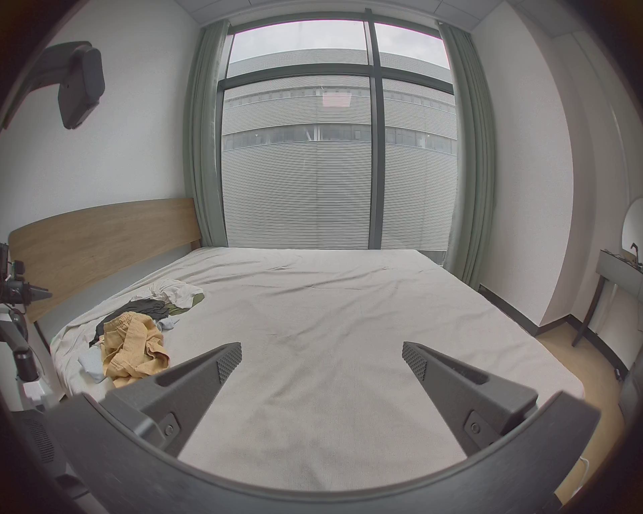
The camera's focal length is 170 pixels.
**Question:** How far from the camera would you say the spot at pixel column 237, row 150 is in meters?
**Answer:** 1.34 m.

**Question:** What is the depth value of the spot at pixel column 292, row 122 in meters?
**Answer:** 1.25 m.

**Question:** camera to the spot at pixel column 273, row 327 distance pls
(Unit: meters)
**Answer:** 0.53 m.

**Question:** Please tell me the depth of the spot at pixel column 193, row 263 as seen from the camera. (Unit: meters)
**Answer:** 1.05 m.

**Question:** Work out how far the spot at pixel column 269, row 195 is from the camera's viewpoint. (Unit: meters)
**Answer:** 1.44 m.

**Question:** Depth reading at the spot at pixel column 453, row 169 in meters?
**Answer:** 1.17 m.

